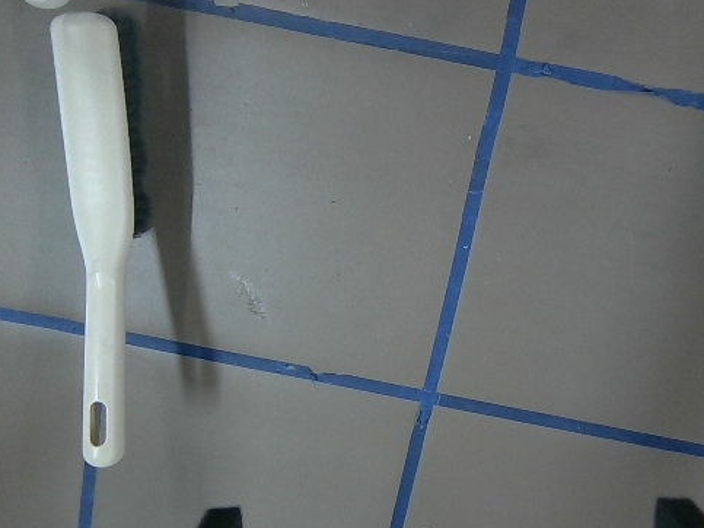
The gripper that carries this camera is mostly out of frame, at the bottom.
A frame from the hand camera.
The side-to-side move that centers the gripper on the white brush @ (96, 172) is 7.5 inches to the left.
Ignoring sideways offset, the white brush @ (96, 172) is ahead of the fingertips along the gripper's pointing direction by 10.2 inches.
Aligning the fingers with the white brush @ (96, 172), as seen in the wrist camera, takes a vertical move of 3.6 inches up.
